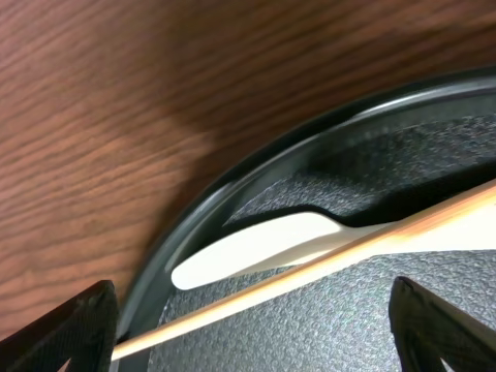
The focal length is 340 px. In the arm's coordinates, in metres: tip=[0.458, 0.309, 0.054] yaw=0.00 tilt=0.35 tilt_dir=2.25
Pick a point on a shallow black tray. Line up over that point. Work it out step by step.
Shallow black tray: at (415, 143)
Spot straight below the gripper: (278, 247)
Gap right in the image ≈ 0.052 m
Gap up in the image ≈ 0.045 m
Image right, in the arm's axes = (cos(yaw), sin(yaw)) = (cos(0.00), sin(0.00)) = (1.000, 0.000)
Image up, in the arm's axes = (-sin(yaw), cos(yaw)) = (0.000, 1.000)
Move = gap right * image right + gap up * image up = 0.052 * (1.000, 0.000) + 0.045 * (0.000, 1.000) = (0.052, 0.045) m
New position = tip + move = (0.458, 0.309) + (0.052, 0.045) = (0.510, 0.354) m
Distance to move = sqrt(0.052^2 + 0.045^2) = 0.069 m
Lined up before moving (within 0.02 m)? 0.069 >= 0.02, so no
